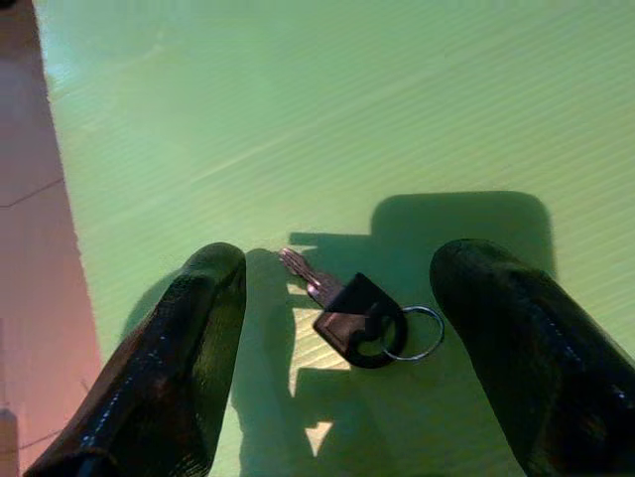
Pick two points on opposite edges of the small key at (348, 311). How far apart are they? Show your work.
True size ≈ 4.4 cm
Edges: (281, 250), (396, 354)
Size in the image = sqrt((396 - 281)^2 + (354 - 250)^2) = 155 px
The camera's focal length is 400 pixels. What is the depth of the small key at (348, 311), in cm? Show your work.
Distance from the camera = focal length * true size / size in the image = 400 * 4.4 / 155 = 11.4 cm
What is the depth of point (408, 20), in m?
0.141
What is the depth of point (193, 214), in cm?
13.3
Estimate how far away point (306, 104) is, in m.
0.138
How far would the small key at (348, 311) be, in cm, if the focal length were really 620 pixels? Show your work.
Distance from the camera = focal length * true size / size in the image = 620 * 4.4 / 155 = 17.6 cm
